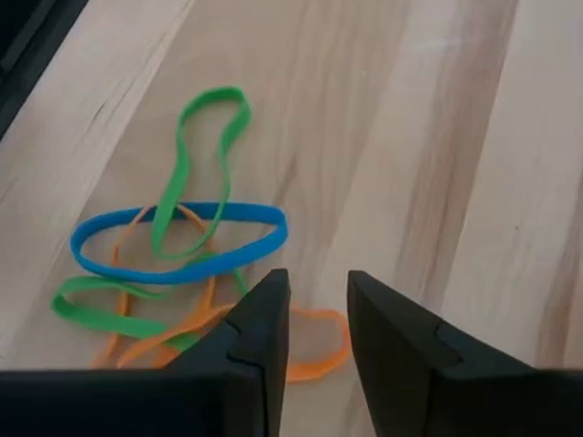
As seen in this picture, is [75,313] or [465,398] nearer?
[465,398]

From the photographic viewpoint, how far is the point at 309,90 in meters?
0.167

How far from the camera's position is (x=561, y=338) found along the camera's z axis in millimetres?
146

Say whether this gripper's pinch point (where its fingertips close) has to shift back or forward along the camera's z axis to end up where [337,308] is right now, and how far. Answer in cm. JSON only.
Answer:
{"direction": "forward", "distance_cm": 3.4}

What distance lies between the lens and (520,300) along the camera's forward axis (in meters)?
0.149

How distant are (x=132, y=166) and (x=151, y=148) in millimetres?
10

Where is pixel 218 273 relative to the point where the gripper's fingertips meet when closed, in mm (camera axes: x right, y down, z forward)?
(-33, -1, 22)

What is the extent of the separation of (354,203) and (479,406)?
10.9 centimetres

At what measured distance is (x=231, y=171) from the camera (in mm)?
155

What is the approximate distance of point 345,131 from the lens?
16.3cm

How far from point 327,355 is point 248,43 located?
13.3 cm

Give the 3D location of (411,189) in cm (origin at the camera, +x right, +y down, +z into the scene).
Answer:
(4.7, -1.1, 15.8)

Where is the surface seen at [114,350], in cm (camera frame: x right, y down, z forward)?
(-6.0, 4.5, 13.2)

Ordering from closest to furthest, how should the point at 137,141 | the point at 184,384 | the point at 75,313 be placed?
the point at 184,384
the point at 75,313
the point at 137,141

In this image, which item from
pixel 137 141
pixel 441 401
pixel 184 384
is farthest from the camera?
pixel 137 141

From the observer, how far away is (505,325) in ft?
0.477

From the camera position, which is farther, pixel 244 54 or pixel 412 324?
pixel 244 54

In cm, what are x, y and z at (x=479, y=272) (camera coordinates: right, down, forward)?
(7.1, 2.0, 15.0)

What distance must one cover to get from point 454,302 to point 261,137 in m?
0.097

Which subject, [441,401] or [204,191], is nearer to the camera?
[441,401]

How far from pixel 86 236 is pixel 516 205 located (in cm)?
16.6

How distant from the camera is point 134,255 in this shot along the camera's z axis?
0.142 meters

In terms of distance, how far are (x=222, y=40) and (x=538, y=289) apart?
0.163 m

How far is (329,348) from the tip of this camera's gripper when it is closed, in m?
0.040

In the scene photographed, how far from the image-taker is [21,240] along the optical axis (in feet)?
0.465

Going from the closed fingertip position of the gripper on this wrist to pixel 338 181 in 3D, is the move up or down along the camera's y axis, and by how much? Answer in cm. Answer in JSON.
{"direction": "up", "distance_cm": 3.4}

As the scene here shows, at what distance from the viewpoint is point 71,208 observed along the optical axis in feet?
0.480
